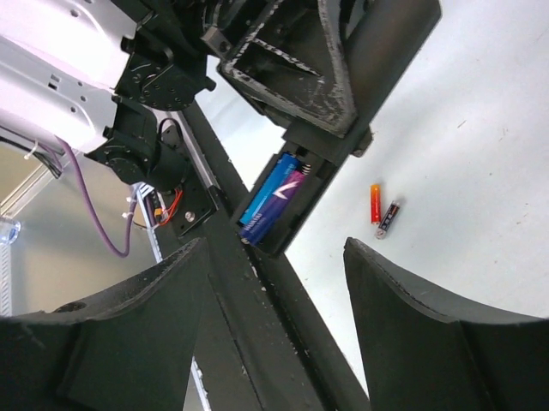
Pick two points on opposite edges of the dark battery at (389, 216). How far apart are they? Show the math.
Physical size: about 4.2 cm
Edges: (377, 238), (397, 202)
Size in the image = sqrt((397 - 377)^2 + (238 - 202)^2) = 41 px
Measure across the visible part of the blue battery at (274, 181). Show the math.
Physical size: about 4.2 cm
Edges: (245, 225), (292, 156)
Size in the image = sqrt((292 - 245)^2 + (225 - 156)^2) = 83 px
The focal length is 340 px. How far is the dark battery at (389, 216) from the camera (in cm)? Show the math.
Distance from the camera = focal length * physical size / size in the image = 340 * 4.2 / 41 = 34.8 cm
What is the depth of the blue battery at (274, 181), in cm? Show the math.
Distance from the camera = focal length * physical size / size in the image = 340 * 4.2 / 83 = 17.2 cm
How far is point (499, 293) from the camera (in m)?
0.287
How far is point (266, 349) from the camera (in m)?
0.362
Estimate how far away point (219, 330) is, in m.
0.394
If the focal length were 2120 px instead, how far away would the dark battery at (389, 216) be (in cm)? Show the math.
Distance from the camera = focal length * physical size / size in the image = 2120 * 4.2 / 41 = 217.2 cm
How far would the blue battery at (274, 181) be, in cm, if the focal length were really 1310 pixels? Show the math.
Distance from the camera = focal length * physical size / size in the image = 1310 * 4.2 / 83 = 66.3 cm
